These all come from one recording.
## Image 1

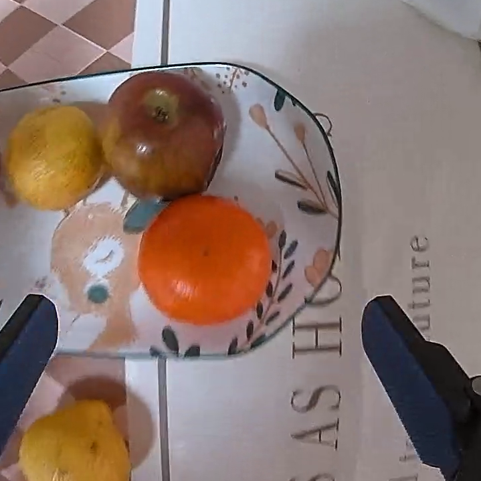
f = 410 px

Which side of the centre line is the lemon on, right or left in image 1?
left
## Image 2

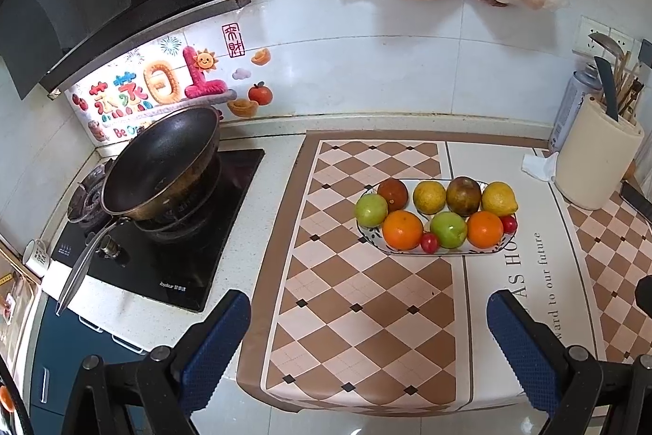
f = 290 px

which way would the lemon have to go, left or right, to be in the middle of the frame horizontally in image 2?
left
